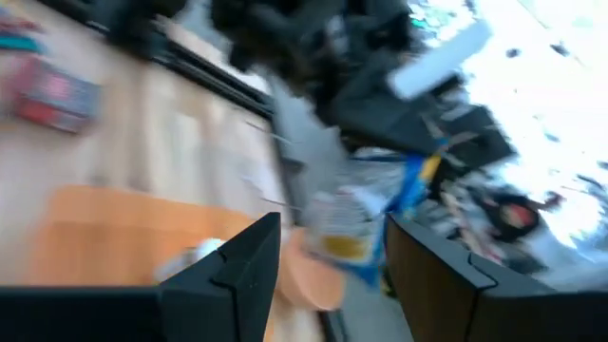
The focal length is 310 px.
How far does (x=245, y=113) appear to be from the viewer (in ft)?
2.513

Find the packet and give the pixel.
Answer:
(344, 226)

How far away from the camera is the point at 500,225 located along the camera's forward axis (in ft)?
10.103

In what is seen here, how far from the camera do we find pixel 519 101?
12.974 feet

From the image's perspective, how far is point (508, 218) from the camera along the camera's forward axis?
306.7cm

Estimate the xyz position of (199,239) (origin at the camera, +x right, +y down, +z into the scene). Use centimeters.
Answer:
(-16.0, 10.4, 47.4)

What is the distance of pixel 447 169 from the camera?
327.2 cm

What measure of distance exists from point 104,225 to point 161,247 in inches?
3.02

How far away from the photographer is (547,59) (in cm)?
378.9

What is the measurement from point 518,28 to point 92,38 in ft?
16.280

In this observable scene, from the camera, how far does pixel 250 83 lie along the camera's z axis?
2.768 feet

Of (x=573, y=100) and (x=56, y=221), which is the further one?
(x=573, y=100)

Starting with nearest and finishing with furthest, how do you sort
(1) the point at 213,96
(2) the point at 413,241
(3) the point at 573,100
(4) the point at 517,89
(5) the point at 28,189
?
1. (2) the point at 413,241
2. (5) the point at 28,189
3. (1) the point at 213,96
4. (3) the point at 573,100
5. (4) the point at 517,89

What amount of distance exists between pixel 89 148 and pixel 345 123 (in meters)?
0.366

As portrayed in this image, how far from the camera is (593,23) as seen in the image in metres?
3.481

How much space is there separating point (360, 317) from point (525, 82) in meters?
3.659

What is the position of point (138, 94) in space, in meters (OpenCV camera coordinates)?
(-0.282, -0.132, 0.525)

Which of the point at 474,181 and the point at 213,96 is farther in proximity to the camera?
the point at 474,181
